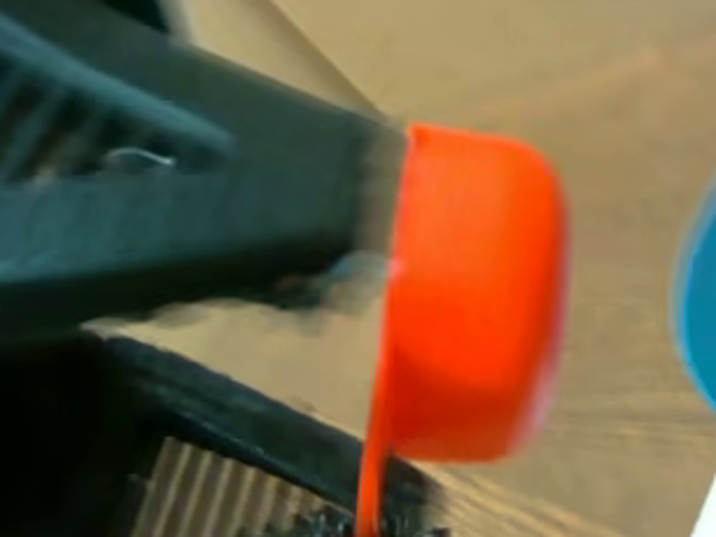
Depth of the spot at pixel x=243, y=166 from the viewer? Report lengths in mm.

The camera is 61mm from the spot at pixel x=243, y=166.

Need the farther of the spot at pixel x=537, y=531 and the spot at pixel x=663, y=171 from the camera.

The spot at pixel x=663, y=171 is deeper.

Tell me which of the spot at pixel x=150, y=45 and the spot at pixel x=623, y=279 sits nearer to the lens.

The spot at pixel x=150, y=45, it seems.

Please give distance of the spot at pixel x=243, y=166 from the spot at pixel x=257, y=423. Report lengths in mm.

Approximately 82mm.

Estimate the camera's range to the spot at pixel x=222, y=521. Report lengths in mm.

Somewhere near 128mm.

Need depth of the spot at pixel x=257, y=423 from the camera. Report lengths in mm.

134mm from the camera.

The spot at pixel x=663, y=171 from the spot at pixel x=222, y=521, distance? Report lengths in mm.

That's roughly 426mm.

